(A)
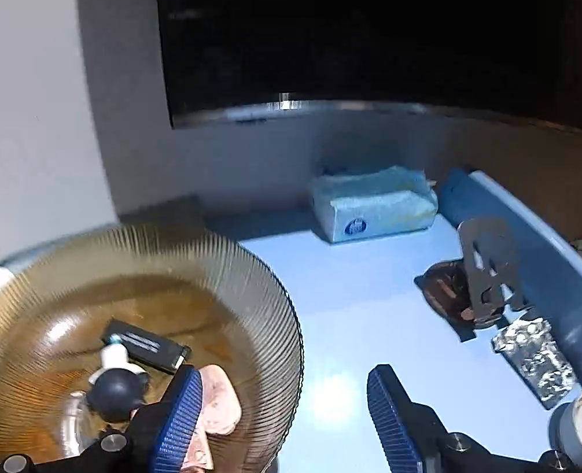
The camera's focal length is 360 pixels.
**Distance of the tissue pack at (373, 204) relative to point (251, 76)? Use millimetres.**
~206 mm

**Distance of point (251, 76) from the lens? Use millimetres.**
It's 255 mm away.

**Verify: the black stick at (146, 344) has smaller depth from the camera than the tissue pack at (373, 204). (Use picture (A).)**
yes

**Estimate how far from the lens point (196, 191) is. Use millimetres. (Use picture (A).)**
Maybe 416 mm.

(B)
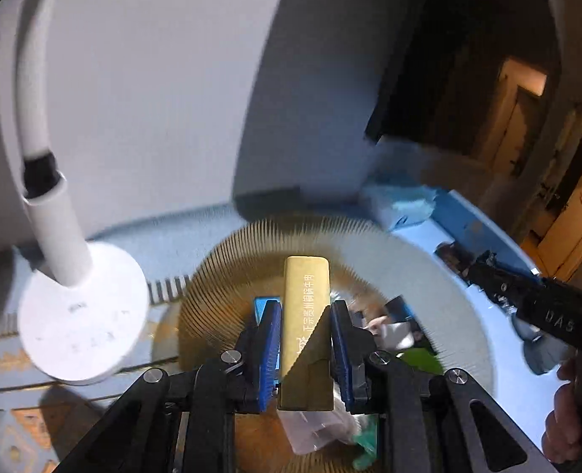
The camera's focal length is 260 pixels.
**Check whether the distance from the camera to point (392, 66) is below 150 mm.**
no

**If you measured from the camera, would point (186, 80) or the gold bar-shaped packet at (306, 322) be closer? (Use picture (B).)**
Looks like the gold bar-shaped packet at (306, 322).

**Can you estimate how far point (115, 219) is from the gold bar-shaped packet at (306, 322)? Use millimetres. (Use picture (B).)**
I'd say 265 mm.

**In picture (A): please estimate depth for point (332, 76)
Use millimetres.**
The depth is 271 mm.

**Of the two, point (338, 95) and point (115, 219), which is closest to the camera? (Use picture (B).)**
Point (115, 219) is in front.

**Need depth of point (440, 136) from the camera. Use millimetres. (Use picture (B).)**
Roughly 279 mm from the viewpoint.

